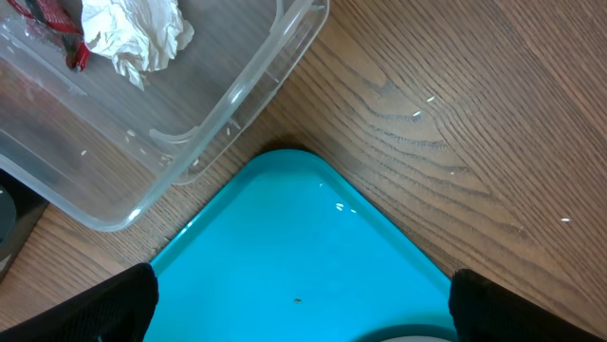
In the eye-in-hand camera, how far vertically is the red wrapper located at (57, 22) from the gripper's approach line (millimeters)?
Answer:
up 72 millimetres
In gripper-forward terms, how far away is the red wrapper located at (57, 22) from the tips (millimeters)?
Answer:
171 millimetres
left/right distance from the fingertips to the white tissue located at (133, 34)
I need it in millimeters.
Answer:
left 106 millimetres
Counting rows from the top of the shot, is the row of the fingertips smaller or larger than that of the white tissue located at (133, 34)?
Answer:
larger
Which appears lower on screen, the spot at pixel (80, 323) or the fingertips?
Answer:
the spot at pixel (80, 323)
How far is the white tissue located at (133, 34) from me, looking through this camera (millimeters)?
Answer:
189 millimetres
